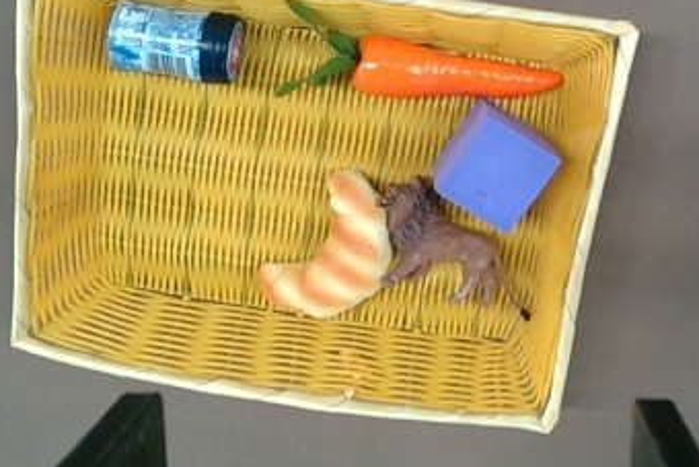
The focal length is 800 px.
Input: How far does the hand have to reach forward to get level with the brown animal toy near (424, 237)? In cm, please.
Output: 40.2 centimeters
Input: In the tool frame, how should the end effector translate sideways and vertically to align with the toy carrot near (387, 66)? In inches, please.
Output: left by 1.3 inches, then up by 2.2 inches
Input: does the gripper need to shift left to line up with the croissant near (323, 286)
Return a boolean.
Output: true
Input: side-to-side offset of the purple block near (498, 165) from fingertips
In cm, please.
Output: right by 4.0 centimeters
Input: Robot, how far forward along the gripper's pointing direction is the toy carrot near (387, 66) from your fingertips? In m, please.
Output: 0.380 meters
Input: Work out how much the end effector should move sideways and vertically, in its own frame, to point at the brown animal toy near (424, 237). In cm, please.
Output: left by 1.0 centimeters, then down by 6.7 centimeters
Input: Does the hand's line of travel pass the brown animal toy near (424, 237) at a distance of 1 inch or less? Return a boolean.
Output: false
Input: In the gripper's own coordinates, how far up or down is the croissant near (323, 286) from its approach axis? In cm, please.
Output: down by 10.3 centimeters
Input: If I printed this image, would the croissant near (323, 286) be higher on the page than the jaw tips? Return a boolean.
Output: true
